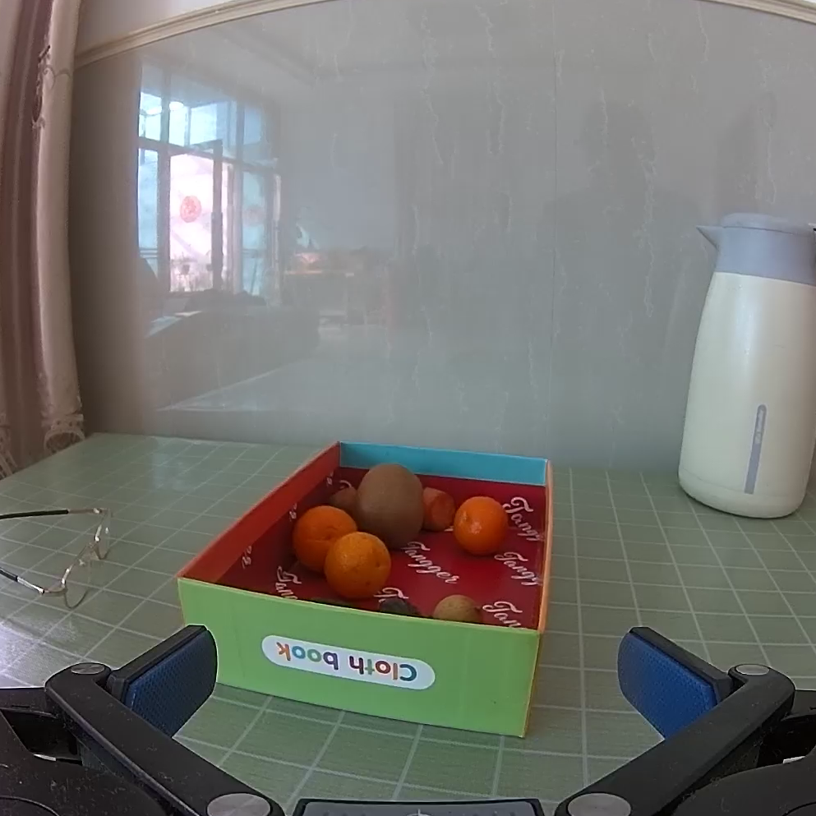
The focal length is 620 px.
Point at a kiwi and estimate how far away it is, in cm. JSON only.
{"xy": [389, 496], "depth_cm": 40.9}
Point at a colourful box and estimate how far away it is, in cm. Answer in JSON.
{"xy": [362, 660], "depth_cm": 25.1}
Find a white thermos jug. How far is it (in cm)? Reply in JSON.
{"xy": [755, 381], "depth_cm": 45.2}
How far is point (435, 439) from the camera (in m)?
0.666
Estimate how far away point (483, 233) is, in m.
0.587
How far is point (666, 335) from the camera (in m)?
0.578
